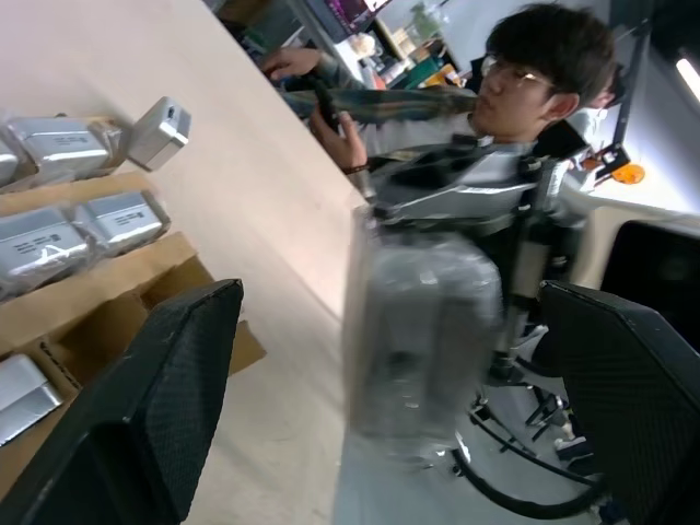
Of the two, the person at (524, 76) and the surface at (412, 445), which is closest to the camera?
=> Pretty sure it's the surface at (412, 445).
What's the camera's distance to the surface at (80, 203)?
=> The depth is 20.1 centimeters.
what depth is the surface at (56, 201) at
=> 19.8 centimeters, roughly.
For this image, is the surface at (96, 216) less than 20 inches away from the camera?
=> Yep.
